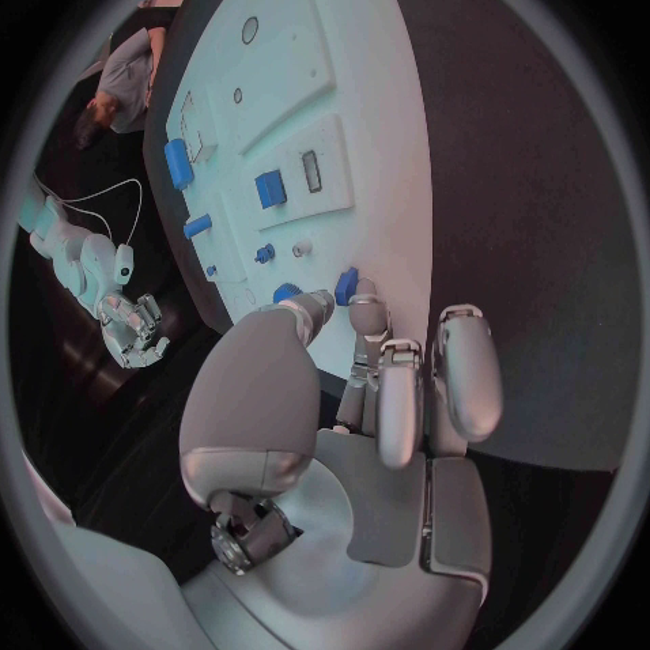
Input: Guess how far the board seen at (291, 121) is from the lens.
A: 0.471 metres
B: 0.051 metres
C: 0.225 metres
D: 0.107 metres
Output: D
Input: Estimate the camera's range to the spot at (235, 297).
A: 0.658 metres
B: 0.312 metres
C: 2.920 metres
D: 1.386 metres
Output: B
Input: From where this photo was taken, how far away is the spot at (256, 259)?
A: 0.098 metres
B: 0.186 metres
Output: B
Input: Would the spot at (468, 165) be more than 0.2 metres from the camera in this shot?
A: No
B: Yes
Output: A
